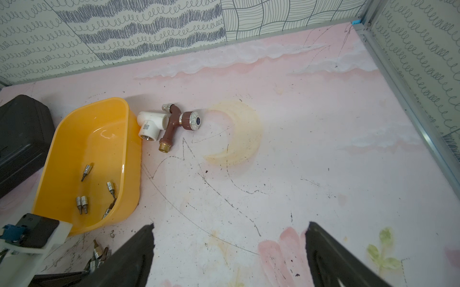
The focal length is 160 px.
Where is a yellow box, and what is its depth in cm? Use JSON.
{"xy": [96, 138], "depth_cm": 39.0}
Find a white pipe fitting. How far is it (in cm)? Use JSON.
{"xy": [152, 122], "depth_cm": 34.6}
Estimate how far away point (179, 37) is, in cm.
47.6
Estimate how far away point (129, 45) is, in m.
0.488
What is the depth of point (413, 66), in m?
0.361
